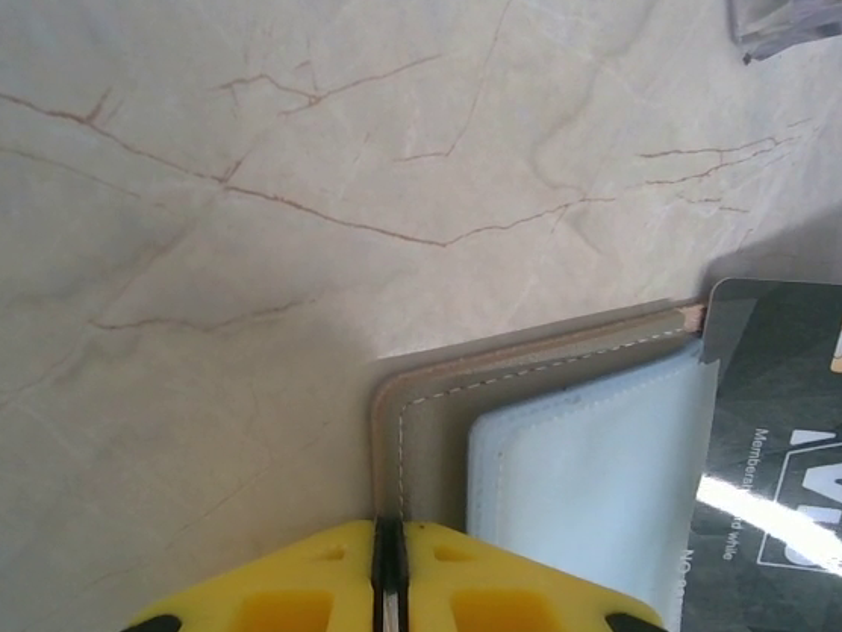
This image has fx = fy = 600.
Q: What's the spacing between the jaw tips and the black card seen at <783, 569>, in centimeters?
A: 8.2
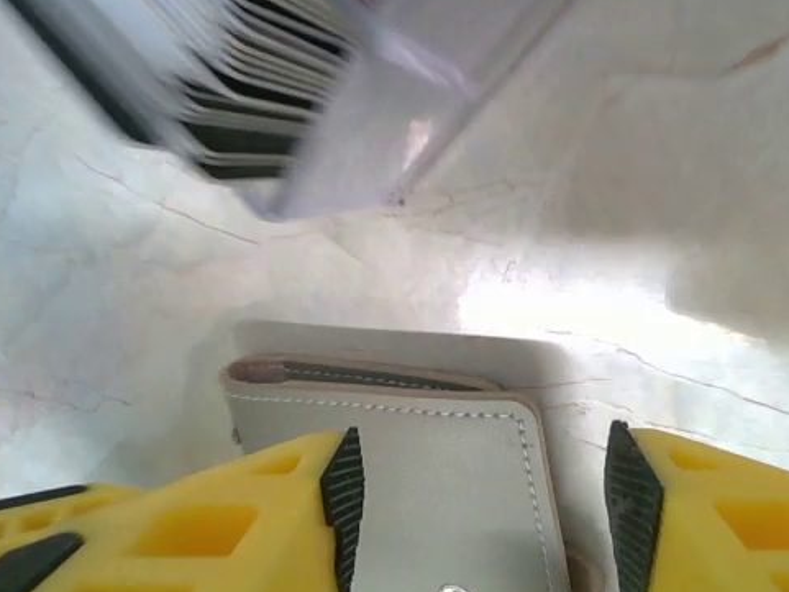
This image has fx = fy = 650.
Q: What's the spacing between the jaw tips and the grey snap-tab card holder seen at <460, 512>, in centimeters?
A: 4.8
